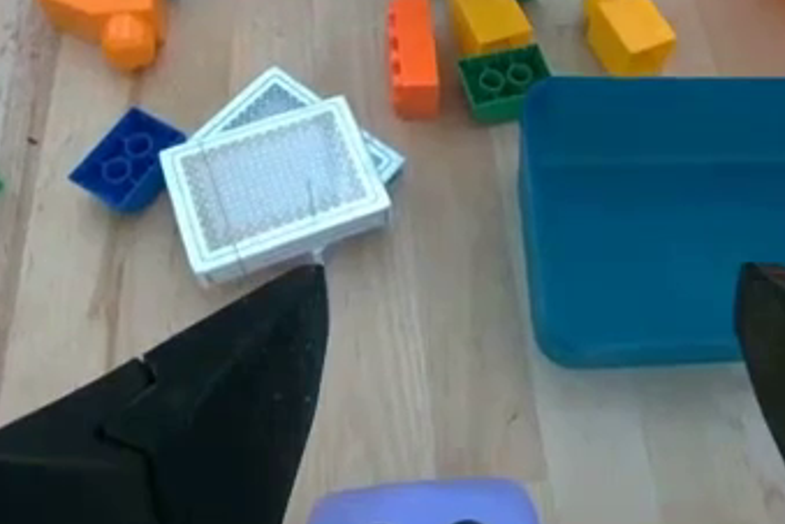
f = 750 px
> More than 1 in wide: is that true of the small green brick at pixel (503, 75)? Return a boolean.
True
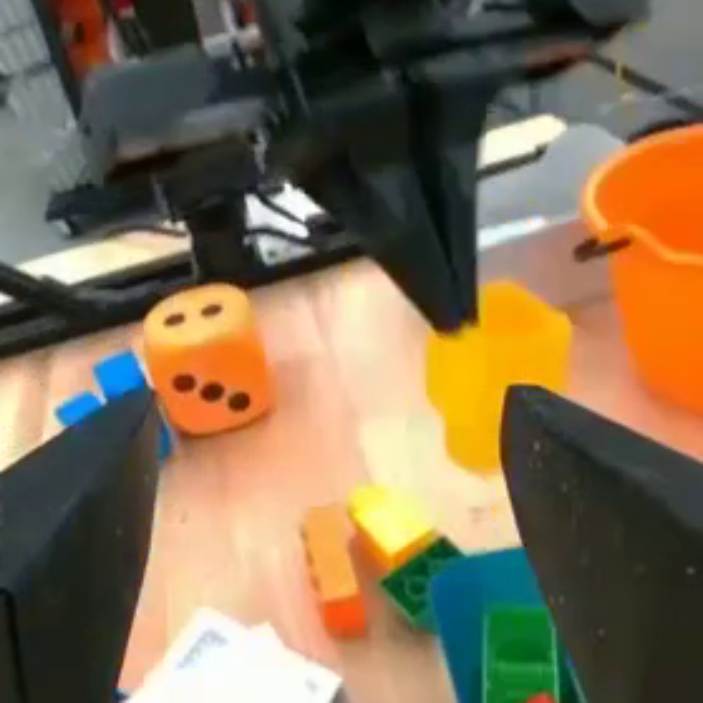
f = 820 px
> More than 2 in wide: is that true of the yellow brick at pixel (386, 515)? Return a boolean.
False
